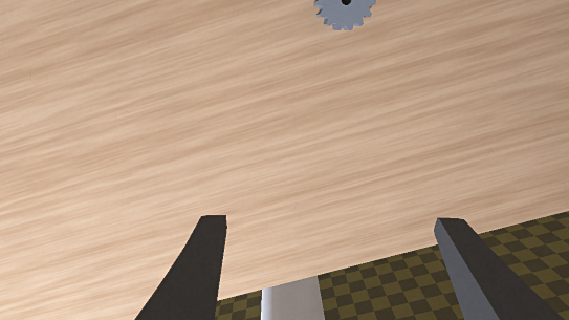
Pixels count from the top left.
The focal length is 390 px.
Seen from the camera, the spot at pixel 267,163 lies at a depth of 32.3 centimeters.
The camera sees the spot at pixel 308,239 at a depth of 34.7 centimeters.
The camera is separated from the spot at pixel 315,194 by 33.3 centimeters.
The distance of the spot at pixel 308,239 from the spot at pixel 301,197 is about 4.1 centimeters.
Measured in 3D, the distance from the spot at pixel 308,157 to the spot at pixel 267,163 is 3.4 centimeters.
